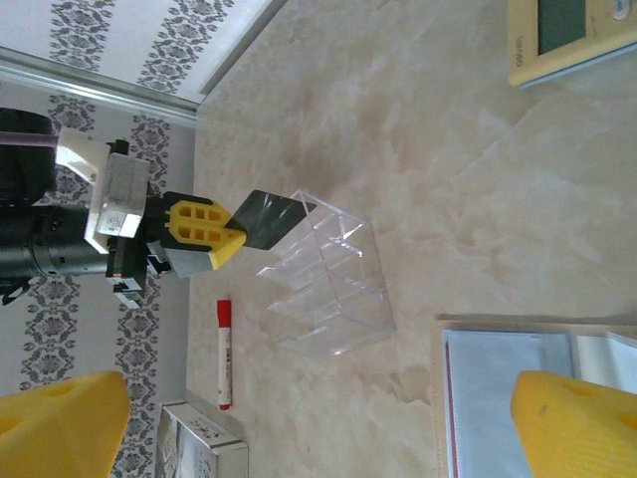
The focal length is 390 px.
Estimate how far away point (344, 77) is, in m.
0.37
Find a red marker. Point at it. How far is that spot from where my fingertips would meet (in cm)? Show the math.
Where the fingertips would meet: pixel (321, 391), depth: about 9.3 cm
Red marker: pixel (224, 316), depth: about 53.5 cm
Ahead = object depth - fingertip depth = 53.5 - 9.3 = 44.2 cm
Right of the fingertips: about -12.9 cm
Down from the fingertips: about 6.4 cm
Total distance = sqrt(ahead^2 + right^2 + down^2) = sqrt(44.2^2 + (-12.9)^2 + 6.4^2) = 46.5 cm
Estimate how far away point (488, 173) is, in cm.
24.2
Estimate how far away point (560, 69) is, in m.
0.20
